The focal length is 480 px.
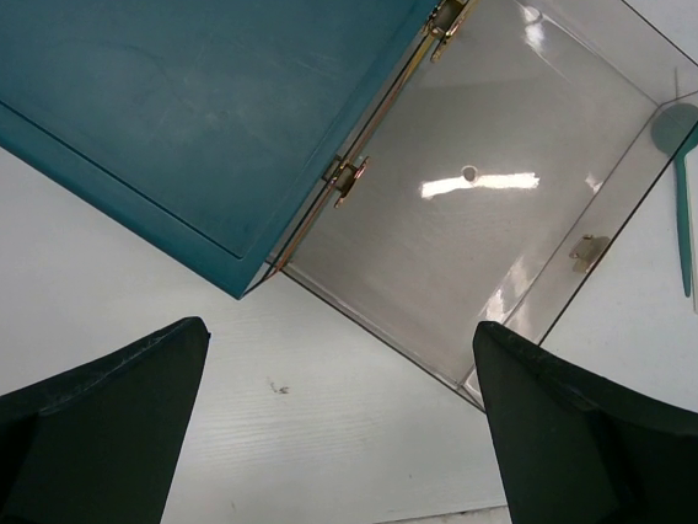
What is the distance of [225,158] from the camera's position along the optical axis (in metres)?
0.191

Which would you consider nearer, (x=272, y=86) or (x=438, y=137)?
(x=272, y=86)

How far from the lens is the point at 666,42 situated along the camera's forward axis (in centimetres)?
40.2

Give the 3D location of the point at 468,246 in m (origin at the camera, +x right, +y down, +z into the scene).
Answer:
(0.109, -0.014, 0.434)

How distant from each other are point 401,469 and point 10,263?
0.393 metres

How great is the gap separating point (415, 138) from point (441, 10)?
0.685 ft

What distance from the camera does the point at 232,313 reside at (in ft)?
1.402

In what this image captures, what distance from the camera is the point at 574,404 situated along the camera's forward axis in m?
0.082

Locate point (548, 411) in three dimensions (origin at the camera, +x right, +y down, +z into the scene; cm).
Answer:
(3.9, 2.9, 9.3)

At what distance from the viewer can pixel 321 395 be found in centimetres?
43.3

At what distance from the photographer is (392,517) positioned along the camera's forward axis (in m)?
0.438

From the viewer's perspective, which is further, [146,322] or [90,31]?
[146,322]

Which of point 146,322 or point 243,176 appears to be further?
point 146,322

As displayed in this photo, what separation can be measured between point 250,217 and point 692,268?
44.4cm

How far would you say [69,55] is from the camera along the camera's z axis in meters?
0.187

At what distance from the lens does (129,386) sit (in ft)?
0.331

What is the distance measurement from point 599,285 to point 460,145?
7.25 inches

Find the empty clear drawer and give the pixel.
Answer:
(498,193)
